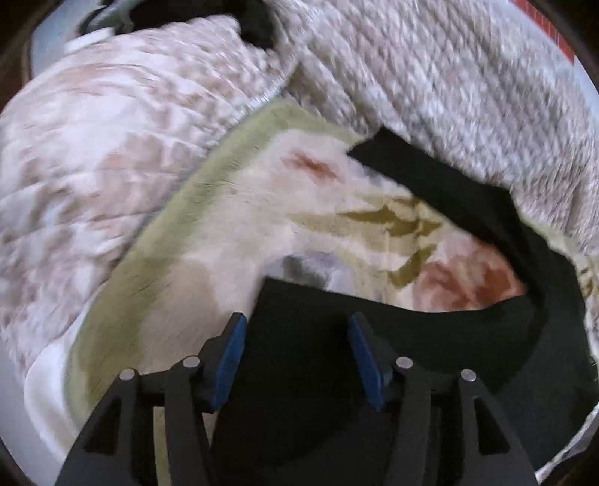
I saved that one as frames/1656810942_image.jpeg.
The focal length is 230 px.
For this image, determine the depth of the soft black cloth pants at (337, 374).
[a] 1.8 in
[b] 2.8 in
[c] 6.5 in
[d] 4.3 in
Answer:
[d] 4.3 in
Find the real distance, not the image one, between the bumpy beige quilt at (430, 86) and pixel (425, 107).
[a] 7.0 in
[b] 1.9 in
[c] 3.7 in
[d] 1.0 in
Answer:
[b] 1.9 in
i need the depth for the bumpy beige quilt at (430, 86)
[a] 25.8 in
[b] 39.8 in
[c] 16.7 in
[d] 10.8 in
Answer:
[d] 10.8 in
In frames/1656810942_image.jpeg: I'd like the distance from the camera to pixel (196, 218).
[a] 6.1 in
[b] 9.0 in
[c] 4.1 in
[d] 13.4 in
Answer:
[a] 6.1 in
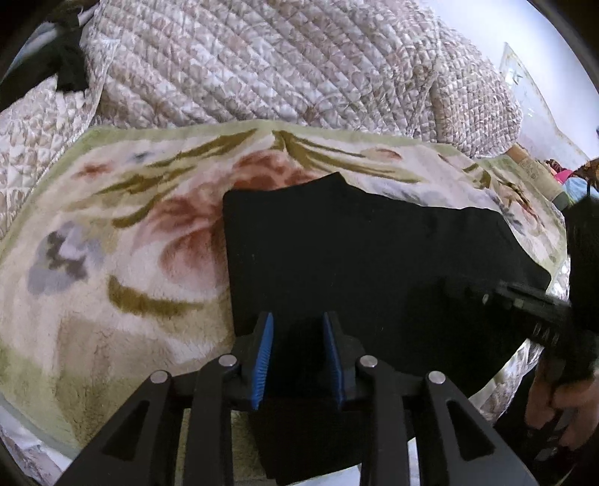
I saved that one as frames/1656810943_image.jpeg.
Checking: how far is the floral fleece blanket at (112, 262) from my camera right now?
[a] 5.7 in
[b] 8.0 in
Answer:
[a] 5.7 in
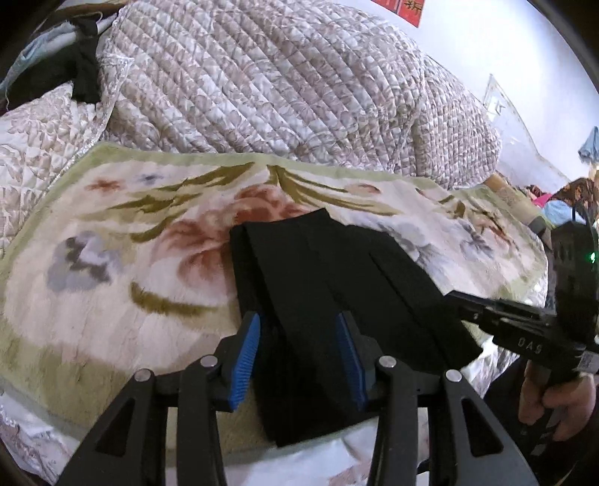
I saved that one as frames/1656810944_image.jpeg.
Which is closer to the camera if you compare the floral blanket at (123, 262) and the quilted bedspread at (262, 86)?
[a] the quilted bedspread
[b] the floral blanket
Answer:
[b] the floral blanket
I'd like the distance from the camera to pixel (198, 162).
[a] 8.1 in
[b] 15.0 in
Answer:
[b] 15.0 in
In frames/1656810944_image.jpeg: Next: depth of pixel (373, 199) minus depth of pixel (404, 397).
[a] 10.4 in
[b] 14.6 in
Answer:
[b] 14.6 in
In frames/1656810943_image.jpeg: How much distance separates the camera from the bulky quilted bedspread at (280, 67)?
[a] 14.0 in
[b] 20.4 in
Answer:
[a] 14.0 in
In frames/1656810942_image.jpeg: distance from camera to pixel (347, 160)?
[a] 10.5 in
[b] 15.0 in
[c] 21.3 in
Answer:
[a] 10.5 in
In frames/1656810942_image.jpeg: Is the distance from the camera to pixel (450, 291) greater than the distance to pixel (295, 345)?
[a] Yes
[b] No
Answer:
[a] Yes
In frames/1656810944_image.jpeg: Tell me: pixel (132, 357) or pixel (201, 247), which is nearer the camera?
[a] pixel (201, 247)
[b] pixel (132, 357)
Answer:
[b] pixel (132, 357)
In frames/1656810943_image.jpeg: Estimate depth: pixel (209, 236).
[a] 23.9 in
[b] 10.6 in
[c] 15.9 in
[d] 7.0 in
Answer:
[d] 7.0 in
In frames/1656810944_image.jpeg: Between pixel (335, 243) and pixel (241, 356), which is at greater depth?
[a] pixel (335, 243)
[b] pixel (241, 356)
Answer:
[a] pixel (335, 243)
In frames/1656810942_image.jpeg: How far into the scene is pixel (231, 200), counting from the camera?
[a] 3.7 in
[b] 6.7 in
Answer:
[b] 6.7 in
